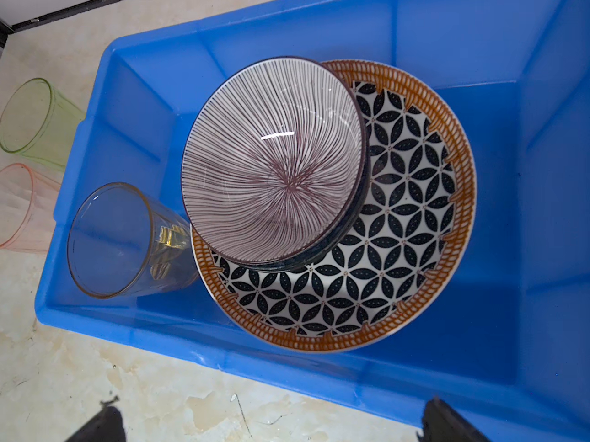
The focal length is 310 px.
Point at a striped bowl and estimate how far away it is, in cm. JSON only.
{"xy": [274, 163], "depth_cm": 21.8}
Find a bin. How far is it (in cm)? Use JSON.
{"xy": [558, 315], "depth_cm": 16.3}
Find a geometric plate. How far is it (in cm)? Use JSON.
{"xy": [393, 267], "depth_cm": 21.2}
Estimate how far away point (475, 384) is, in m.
0.206
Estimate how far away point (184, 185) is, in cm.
19.3
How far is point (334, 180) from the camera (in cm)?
19.3
